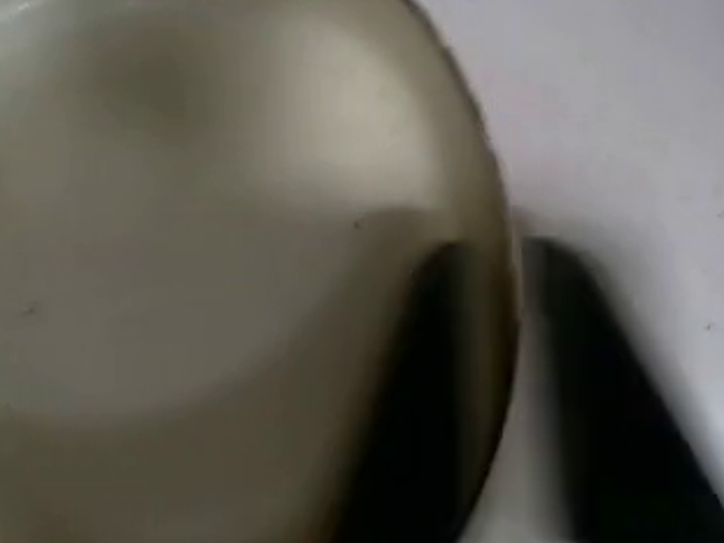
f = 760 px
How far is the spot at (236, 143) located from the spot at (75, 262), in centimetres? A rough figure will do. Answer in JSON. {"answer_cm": 4}
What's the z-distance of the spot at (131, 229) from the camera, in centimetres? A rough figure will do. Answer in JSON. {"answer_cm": 15}
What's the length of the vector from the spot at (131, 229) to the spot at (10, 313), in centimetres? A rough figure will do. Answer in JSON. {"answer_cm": 3}
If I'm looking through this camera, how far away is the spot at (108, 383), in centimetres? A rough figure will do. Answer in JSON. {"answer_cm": 15}
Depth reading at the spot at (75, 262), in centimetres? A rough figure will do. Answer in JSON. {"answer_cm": 15}
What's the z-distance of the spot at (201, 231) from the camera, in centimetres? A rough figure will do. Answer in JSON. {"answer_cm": 15}
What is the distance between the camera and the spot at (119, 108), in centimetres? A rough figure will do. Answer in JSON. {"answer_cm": 15}
